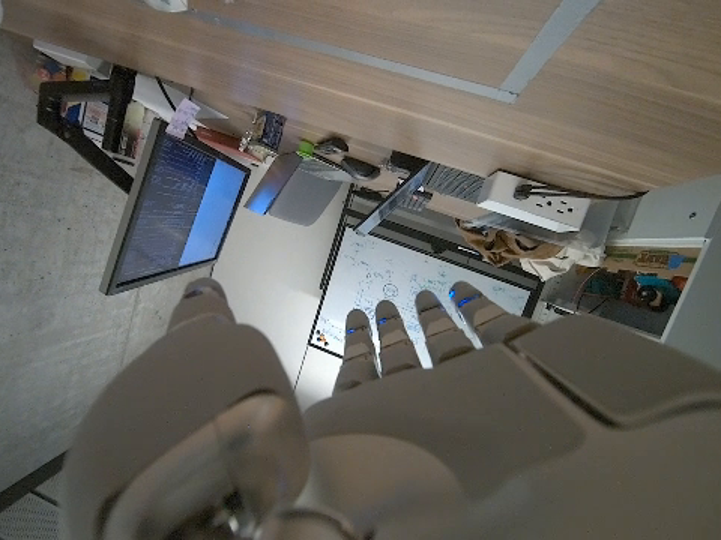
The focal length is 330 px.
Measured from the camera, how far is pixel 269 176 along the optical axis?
4.062ft

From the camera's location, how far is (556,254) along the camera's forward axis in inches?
66.73

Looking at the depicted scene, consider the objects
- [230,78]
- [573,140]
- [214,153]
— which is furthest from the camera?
[214,153]

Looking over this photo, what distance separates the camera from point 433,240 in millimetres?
2105

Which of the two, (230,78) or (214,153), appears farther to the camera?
(214,153)

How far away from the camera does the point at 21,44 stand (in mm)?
907

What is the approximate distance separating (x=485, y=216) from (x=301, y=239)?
1.472 meters

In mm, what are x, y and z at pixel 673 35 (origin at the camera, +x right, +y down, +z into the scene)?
(183, -127, 225)

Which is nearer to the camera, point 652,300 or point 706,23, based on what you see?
point 706,23

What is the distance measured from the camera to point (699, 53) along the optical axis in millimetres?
233

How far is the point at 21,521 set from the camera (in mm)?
1156

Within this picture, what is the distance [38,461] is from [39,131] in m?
1.370

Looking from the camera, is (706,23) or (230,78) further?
(230,78)

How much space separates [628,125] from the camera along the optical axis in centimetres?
33.1

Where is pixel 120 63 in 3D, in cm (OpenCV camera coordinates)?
(-48.0, -37.9, 63.4)

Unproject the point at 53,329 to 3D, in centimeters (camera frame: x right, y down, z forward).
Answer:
(-130.1, 23.0, 126.5)

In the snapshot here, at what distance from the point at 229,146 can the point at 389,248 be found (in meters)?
1.148

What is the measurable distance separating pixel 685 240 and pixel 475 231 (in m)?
0.750

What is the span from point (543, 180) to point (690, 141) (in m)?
0.211

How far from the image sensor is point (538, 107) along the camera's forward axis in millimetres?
344

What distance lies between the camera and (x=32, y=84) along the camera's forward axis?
0.957m

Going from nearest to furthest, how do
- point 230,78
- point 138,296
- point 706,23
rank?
point 706,23
point 230,78
point 138,296

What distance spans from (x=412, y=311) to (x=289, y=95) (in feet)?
5.644
